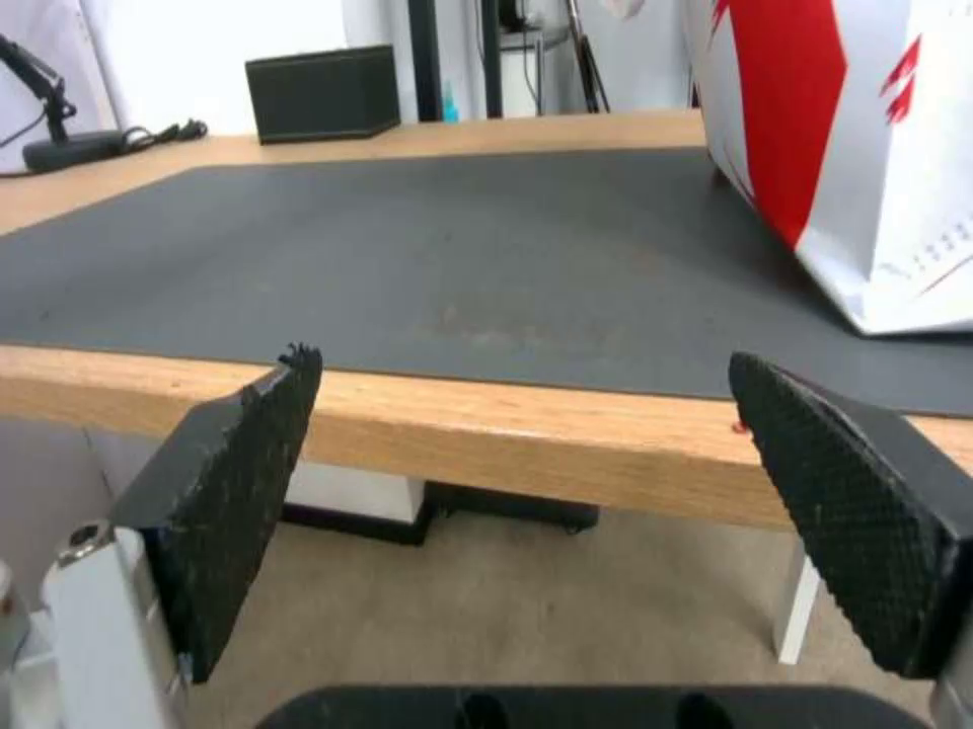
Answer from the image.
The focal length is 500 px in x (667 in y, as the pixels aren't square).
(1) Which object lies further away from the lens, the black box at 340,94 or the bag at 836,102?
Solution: Probably the black box.
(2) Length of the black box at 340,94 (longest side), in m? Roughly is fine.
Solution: I'd say 0.22 metres.
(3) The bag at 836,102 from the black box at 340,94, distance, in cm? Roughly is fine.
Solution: Estimated: 69 centimetres.
